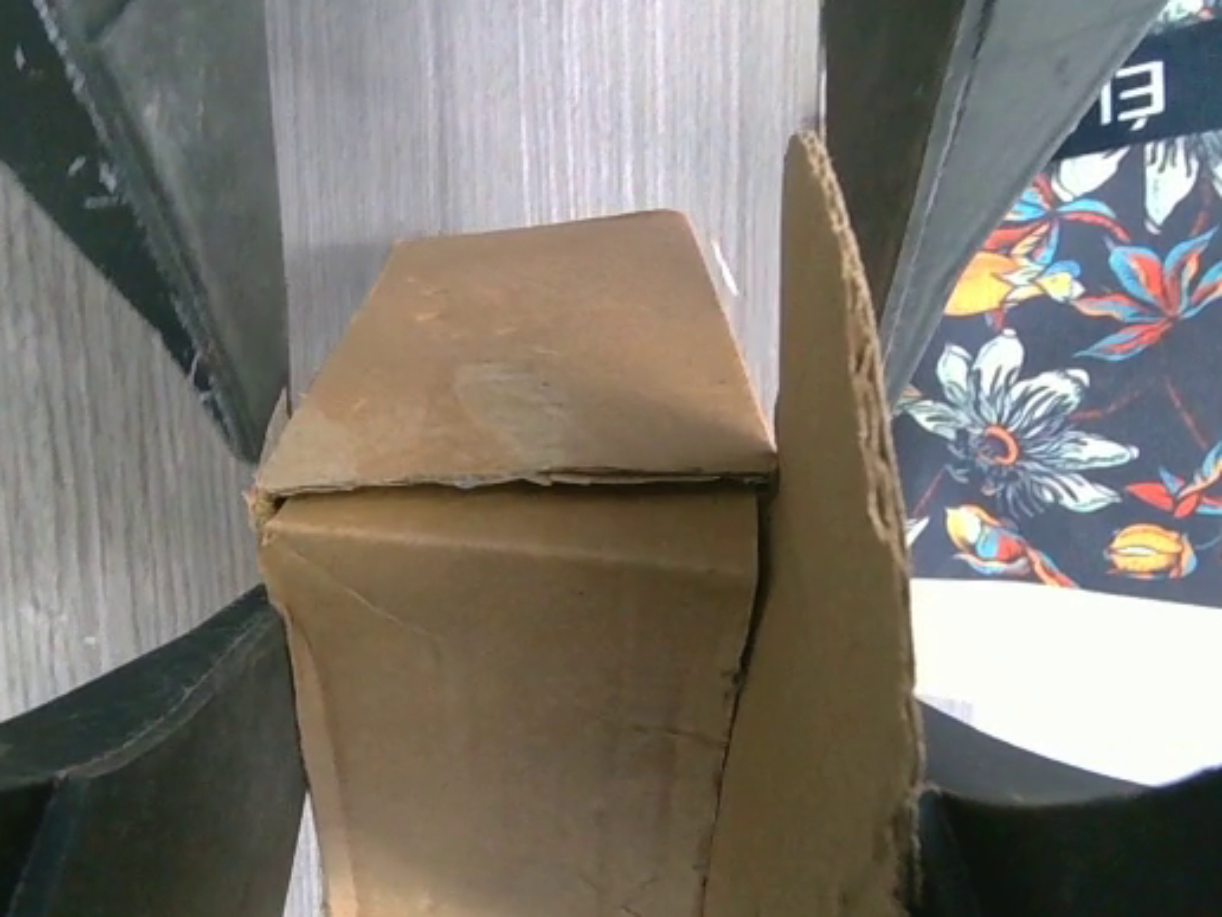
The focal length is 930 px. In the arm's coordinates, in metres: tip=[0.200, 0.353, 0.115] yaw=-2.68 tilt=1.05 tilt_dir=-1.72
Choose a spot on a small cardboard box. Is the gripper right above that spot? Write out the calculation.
Small cardboard box: at (602, 671)
Going straight down, the gripper lands at: (210, 523)
Gap right in the image ≈ -0.020 m (as if seen from straight overhead; perspective puts the point's pixel right of the landing spot)
Gap up in the image ≈ -0.001 m
Image right, in the arm's axes = (cos(yaw), sin(yaw)) = (cos(-2.68), sin(-2.68)) = (-0.895, -0.445)
Image up, in the arm's axes = (-sin(yaw), cos(yaw)) = (0.445, -0.895)
Move = gap right * image right + gap up * image up = -0.020 * (-0.895, -0.445) + (-0.001) * (0.445, -0.895) = (0.017, 0.010) m
Target = tip + move = (0.200, 0.353) + (0.017, 0.010) = (0.217, 0.363) m
Length of the move = sqrt(0.017^2 + 0.010^2) = 0.01972 m
Lined up (within 0.02 m)? 0.01972 < 0.02, so yes
